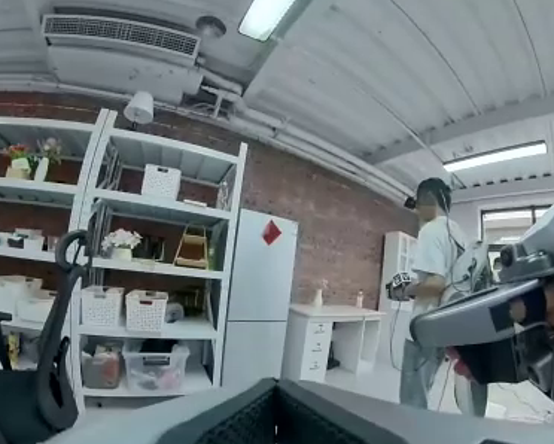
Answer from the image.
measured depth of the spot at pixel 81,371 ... 37.1 in
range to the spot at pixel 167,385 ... 46.1 in
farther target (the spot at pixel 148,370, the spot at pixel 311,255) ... the spot at pixel 311,255
